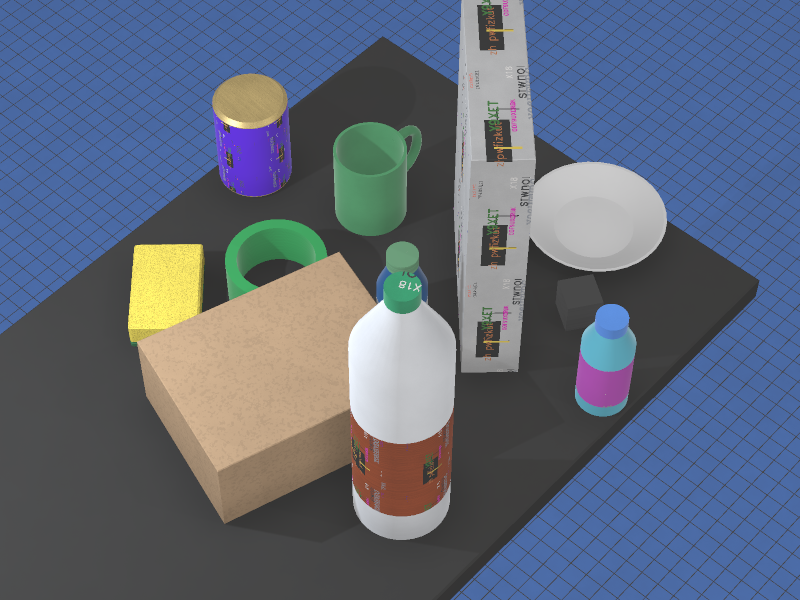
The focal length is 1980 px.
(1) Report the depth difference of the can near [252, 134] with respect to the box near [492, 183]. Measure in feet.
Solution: Approximately 0.9 ft
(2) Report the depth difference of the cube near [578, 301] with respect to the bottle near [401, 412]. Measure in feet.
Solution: Approximately 0.9 ft
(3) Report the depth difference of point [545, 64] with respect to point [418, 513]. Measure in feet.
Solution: Approximately 5.6 ft
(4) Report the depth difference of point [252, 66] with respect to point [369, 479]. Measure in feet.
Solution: Approximately 5.6 ft
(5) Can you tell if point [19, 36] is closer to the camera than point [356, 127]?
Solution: Nope
